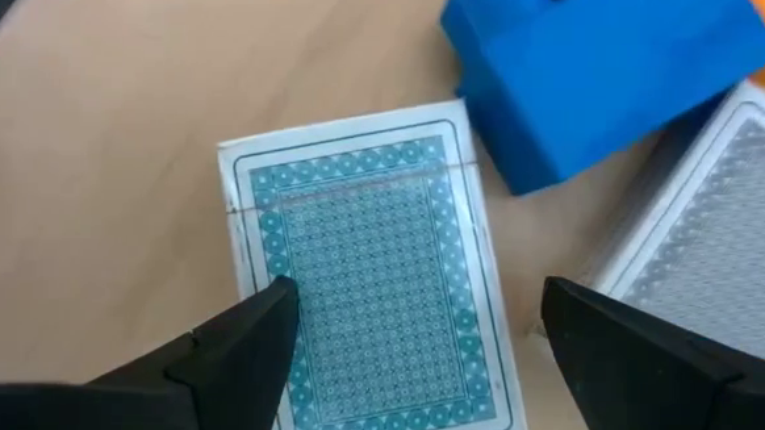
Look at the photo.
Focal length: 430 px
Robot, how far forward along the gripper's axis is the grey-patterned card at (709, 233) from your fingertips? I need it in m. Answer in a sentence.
The forward distance from the fingertips along the approach axis to the grey-patterned card at (709, 233) is 0.015m.
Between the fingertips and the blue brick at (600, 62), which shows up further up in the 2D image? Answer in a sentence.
The blue brick at (600, 62) is further up in the 2D image.
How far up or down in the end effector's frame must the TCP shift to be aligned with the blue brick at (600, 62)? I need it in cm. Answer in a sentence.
In gripper coordinates, the vertical correction needed to align with the blue brick at (600, 62) is 5.6cm up.
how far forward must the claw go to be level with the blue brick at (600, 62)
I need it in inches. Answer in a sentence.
In the gripper's forward direction, the gap from the tips to the blue brick at (600, 62) measures 0.5in.
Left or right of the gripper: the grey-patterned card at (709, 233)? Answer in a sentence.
To grasp the grey-patterned card at (709, 233), the jaws have to slide right.
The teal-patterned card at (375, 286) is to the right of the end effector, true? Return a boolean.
false
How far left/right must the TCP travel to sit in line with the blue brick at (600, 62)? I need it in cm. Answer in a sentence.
Compared with the fingertips, the blue brick at (600, 62) sits off to the side by 4.2cm right.
